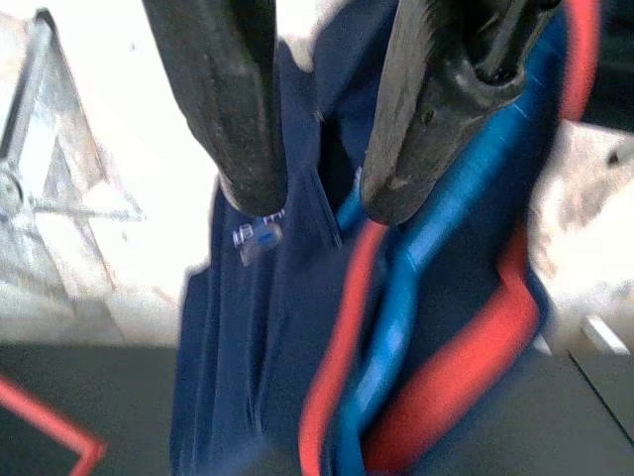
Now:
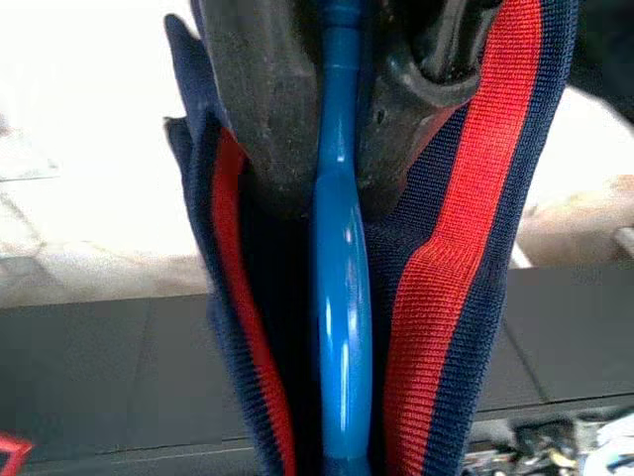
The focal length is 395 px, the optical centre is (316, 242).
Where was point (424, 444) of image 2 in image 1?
moved
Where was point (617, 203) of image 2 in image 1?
out of view
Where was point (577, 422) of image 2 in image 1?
out of view
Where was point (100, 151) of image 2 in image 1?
[183, 197]
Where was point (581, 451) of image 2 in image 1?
out of view
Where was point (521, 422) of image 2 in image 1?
out of view
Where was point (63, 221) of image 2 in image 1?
[137, 265]
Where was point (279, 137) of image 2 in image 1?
on the gripper
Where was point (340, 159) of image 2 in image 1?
moved
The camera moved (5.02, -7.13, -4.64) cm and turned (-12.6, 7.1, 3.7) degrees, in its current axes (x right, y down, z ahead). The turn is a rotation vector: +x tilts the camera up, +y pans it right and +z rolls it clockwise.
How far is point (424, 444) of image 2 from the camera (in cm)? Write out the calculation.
Same point in image 1: it moved, so can't triangulate
Estimated depth ≈ 7.1 cm
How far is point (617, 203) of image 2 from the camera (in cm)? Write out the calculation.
Same point in image 1: out of view, so can't triangulate
Estimated depth ≈ 113.9 cm
